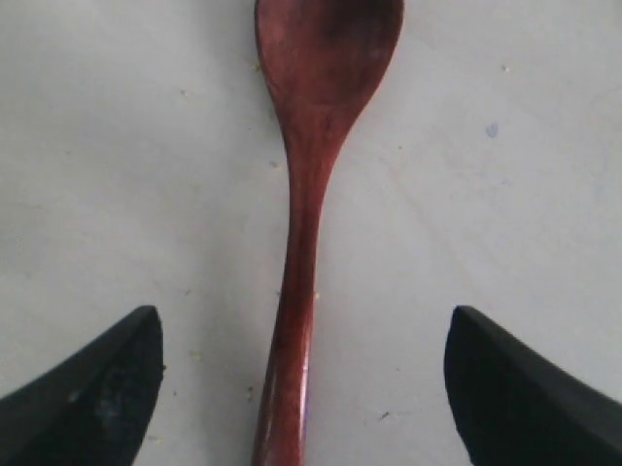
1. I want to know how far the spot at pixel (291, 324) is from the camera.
I'd say 142 millimeters.
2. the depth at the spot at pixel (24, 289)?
The camera is 145 millimeters from the spot at pixel (24, 289).
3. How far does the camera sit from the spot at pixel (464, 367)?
I'd say 108 millimeters.
